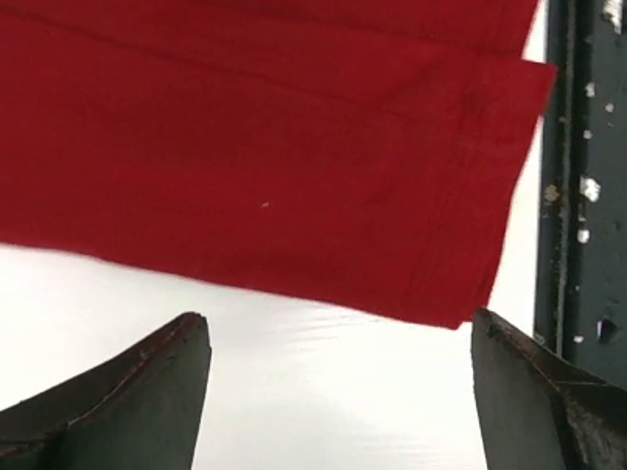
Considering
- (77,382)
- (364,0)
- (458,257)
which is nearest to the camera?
(77,382)

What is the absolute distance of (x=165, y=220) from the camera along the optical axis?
234 millimetres

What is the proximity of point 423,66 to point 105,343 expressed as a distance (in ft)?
0.549

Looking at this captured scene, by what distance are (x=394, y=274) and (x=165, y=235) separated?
90 millimetres

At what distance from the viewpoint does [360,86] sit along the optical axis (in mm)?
215

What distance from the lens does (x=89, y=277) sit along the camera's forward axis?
24.4 centimetres

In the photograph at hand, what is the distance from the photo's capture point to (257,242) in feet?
0.770

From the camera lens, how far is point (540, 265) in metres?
0.235

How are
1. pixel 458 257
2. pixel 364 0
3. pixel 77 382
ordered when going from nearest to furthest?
pixel 77 382
pixel 364 0
pixel 458 257

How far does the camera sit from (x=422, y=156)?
0.222m

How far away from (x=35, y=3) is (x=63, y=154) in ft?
0.171

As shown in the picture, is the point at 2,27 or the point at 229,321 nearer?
the point at 2,27

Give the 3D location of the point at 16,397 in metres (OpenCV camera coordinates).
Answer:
(-0.128, 0.070, 0.263)

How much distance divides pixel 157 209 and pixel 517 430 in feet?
0.540

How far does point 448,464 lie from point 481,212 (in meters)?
0.116

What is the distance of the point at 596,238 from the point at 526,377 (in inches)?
5.88

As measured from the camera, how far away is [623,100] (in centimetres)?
21.3

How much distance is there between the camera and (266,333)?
9.78 inches

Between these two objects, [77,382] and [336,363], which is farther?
[336,363]

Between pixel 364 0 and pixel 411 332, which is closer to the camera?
pixel 364 0

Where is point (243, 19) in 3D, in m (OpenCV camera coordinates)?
(-0.024, -0.073, 0.210)

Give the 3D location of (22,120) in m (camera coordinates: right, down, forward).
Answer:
(-0.106, -0.041, 0.224)

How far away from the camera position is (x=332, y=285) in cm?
23.9
